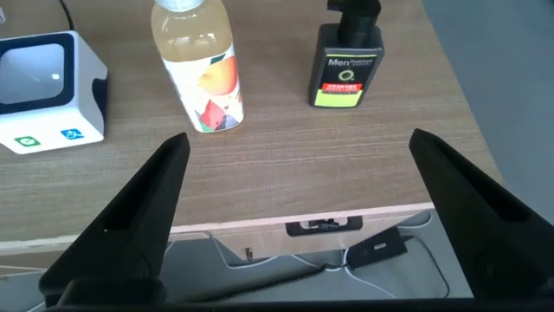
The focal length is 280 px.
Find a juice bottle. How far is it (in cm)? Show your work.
Location: (199, 74)
Opposite edges: (166, 69), (235, 57)
Size in the image = √((235 − 166)² + (69 − 57)²) = 70 px
Physical size ≈ 6.2 cm
Distance from the camera = focal length × physical size ÷ size in the image = 280 × 6.2 ÷ 70 = 24.8 cm
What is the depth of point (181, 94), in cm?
27.4
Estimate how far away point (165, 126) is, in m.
0.341
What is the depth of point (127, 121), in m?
0.340
